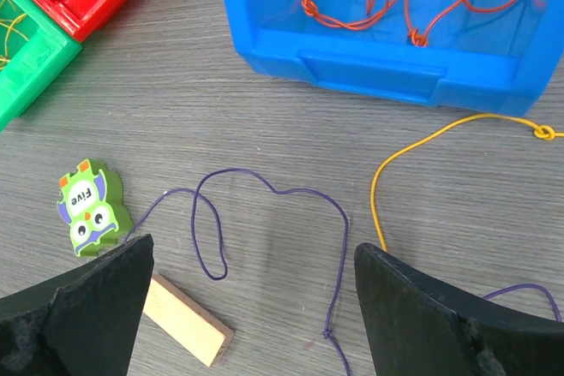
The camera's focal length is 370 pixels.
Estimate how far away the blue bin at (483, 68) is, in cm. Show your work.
True size ≈ 14.9 cm
Edges: (243, 57), (560, 57)
Size in the image = 560 − 243 = 317 px
Depth = focal length × true size ÷ size in the image = 370 × 14.9 ÷ 317 = 17.4 cm
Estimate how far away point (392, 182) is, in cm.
22.3
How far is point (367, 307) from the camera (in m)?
0.13
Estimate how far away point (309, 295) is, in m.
0.23
